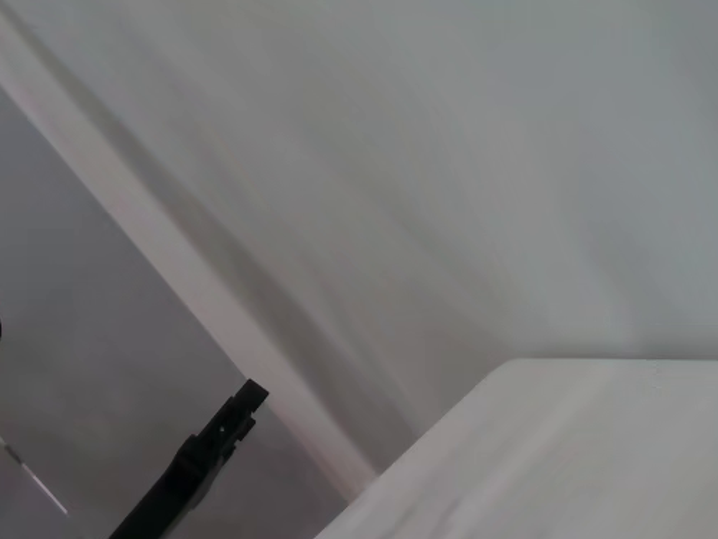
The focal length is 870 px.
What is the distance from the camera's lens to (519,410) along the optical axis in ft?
2.380

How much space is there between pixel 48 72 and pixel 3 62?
10.5 cm

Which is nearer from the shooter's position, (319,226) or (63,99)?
(319,226)

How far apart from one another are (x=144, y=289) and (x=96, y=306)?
0.083m

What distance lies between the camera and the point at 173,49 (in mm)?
953

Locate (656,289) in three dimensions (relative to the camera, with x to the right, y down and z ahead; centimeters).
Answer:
(21.1, 1.4, 60.8)

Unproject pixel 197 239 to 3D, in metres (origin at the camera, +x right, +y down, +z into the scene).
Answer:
(-0.252, -0.047, 1.378)

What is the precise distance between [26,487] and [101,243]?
1.429 feet

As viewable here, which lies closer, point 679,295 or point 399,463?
point 679,295

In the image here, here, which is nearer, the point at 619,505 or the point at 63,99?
the point at 619,505

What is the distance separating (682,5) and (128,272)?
123.7 centimetres

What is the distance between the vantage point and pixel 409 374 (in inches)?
41.41

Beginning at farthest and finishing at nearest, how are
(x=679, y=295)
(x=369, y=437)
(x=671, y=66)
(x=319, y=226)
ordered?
(x=369, y=437) → (x=319, y=226) → (x=679, y=295) → (x=671, y=66)

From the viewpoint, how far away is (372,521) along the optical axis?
745 mm

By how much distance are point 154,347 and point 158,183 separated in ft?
1.114

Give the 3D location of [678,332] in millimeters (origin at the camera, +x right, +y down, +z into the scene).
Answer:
(232, 46, 622)

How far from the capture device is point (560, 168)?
59.6cm

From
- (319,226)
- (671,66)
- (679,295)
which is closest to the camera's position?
(671,66)

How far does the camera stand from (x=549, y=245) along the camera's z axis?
67.0cm

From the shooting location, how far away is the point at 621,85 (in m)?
0.502

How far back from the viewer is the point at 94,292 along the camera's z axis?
1.523m

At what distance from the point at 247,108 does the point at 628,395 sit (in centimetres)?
49.5

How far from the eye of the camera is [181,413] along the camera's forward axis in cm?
155.1
